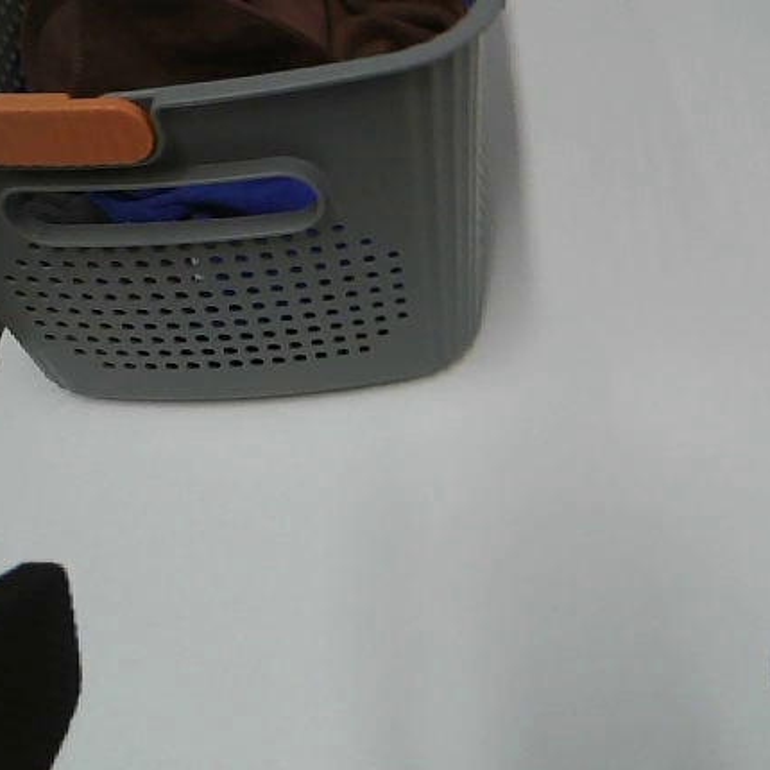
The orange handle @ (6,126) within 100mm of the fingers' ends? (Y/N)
N
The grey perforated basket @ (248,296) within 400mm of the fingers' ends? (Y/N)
Y
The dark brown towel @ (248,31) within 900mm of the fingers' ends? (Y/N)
Y
